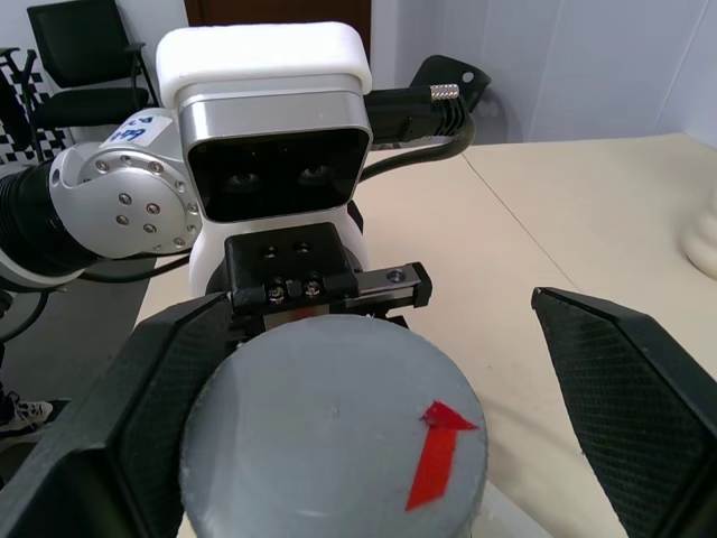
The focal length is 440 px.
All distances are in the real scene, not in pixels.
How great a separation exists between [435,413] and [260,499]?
0.03 metres

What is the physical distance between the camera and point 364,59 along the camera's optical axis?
103mm

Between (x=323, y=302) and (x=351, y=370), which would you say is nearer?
(x=351, y=370)

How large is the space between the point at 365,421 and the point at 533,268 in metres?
0.42

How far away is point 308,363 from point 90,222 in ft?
0.58

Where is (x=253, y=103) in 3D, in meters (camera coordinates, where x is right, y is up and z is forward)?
(-0.020, 0.034, 0.095)

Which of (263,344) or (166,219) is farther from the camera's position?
(166,219)

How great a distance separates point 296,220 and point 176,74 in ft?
0.18

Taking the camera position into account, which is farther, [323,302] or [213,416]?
[323,302]

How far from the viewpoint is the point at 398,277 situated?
0.14 m

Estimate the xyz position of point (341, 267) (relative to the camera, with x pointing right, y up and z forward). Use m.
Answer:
(-0.002, -0.001, 0.131)

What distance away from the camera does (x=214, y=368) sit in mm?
85

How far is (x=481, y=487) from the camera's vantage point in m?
0.06

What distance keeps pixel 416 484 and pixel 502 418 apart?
0.874 feet

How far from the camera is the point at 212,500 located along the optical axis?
61 millimetres

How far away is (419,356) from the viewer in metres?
0.08

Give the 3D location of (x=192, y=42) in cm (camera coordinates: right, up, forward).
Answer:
(-3.3, 4.7, 9.4)

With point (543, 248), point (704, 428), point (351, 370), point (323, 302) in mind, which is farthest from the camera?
point (543, 248)

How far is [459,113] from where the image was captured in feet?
0.44

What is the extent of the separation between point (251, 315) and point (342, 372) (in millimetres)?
51

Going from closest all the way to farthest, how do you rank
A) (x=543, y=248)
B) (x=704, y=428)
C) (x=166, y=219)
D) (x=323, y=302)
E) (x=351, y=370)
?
(x=704, y=428), (x=351, y=370), (x=323, y=302), (x=166, y=219), (x=543, y=248)

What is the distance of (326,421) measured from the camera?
0.07 m

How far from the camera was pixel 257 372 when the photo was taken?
7.5 centimetres
